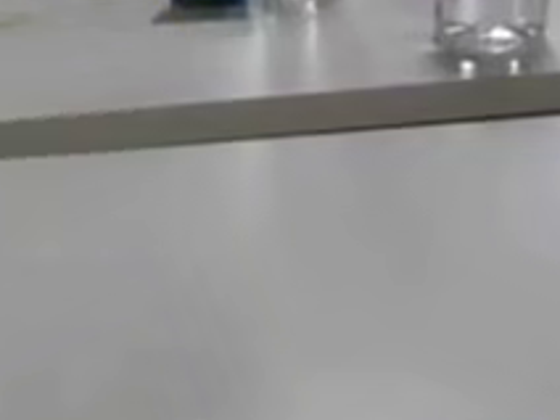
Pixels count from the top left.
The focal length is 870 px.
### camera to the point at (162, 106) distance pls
Approx. 47 centimetres

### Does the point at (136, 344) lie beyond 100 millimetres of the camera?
Yes

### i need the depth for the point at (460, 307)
Approx. 30 centimetres

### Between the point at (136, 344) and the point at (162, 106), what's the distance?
Approx. 21 centimetres

